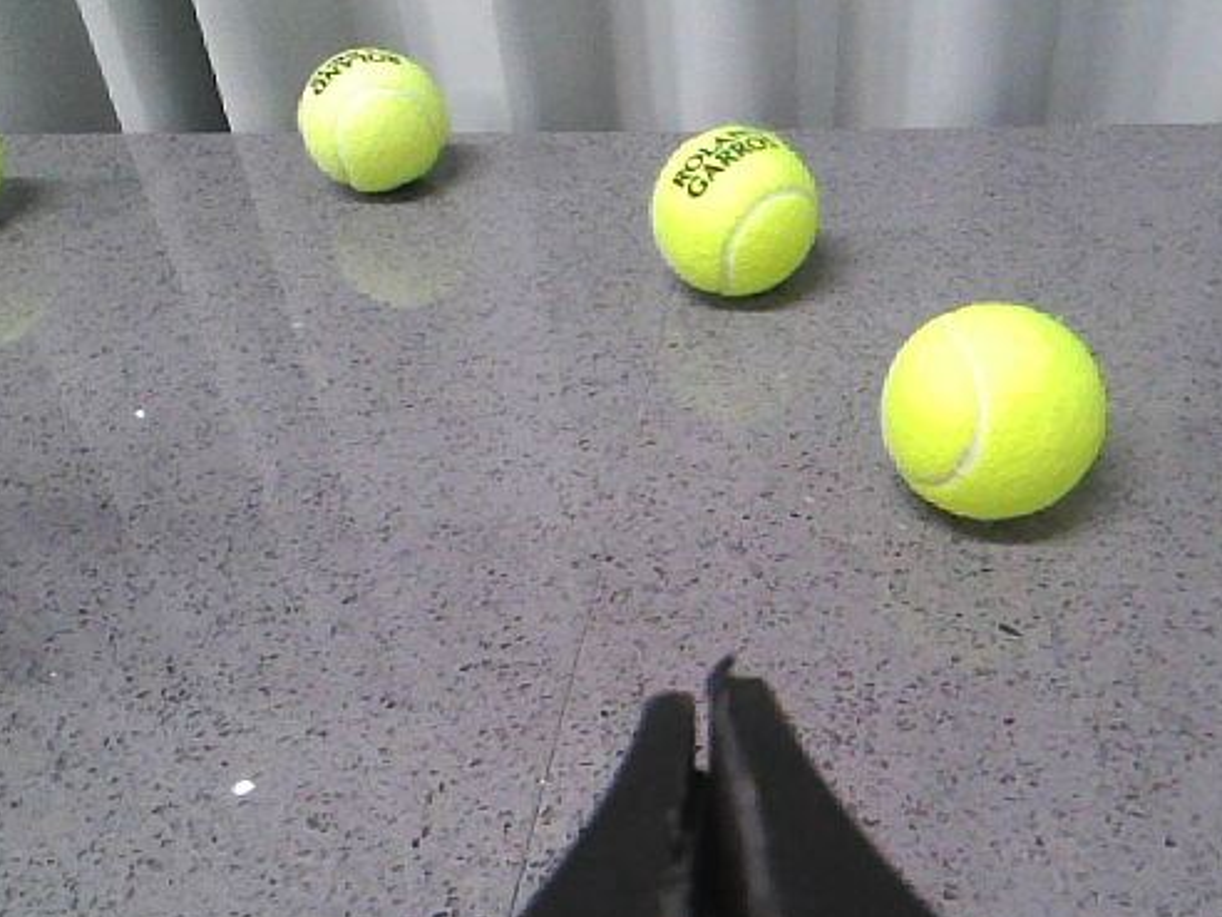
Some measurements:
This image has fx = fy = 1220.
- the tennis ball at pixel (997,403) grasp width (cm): 6
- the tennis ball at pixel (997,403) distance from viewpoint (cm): 35
